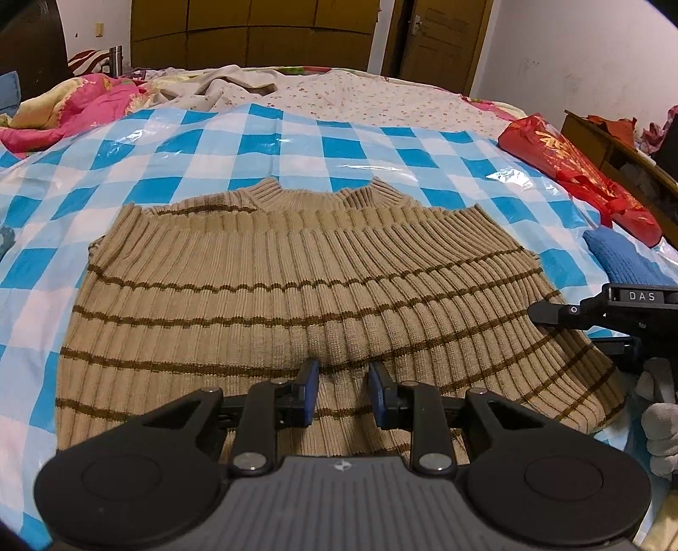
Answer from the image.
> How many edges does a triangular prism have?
Nine
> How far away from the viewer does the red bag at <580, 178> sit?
~0.457 m
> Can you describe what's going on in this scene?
A ribbed garment with dark stripes is laid out on a checked covering, with a gripper in front of it and another gripper reaching in from the right. Bedding and other fabrics lie further back. Behind them are a wall, a wooden door and some brown panels.
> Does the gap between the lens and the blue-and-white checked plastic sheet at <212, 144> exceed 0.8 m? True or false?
False
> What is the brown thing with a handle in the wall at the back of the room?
A door
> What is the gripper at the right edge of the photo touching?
The tan striped knit garment
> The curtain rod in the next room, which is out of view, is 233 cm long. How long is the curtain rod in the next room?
233 cm
